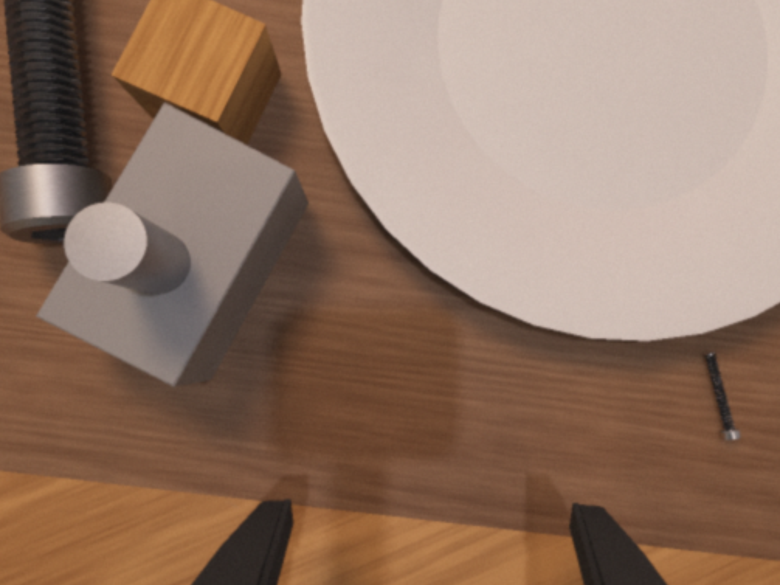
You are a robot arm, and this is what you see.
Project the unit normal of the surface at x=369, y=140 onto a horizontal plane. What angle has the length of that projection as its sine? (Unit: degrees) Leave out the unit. 18
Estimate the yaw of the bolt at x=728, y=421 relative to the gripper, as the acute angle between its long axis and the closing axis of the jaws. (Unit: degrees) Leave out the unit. 77
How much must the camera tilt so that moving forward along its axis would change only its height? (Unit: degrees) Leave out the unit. 6
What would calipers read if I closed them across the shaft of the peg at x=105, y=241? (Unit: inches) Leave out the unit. 0.7
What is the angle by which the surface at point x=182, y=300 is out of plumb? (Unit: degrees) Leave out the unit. 90
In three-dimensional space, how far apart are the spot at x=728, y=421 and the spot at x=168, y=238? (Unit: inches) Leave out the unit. 7.4
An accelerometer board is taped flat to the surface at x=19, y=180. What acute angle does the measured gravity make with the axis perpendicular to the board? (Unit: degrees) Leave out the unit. 12
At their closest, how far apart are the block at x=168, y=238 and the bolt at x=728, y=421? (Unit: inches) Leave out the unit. 5.8
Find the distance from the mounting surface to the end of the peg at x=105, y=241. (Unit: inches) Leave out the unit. 1.3
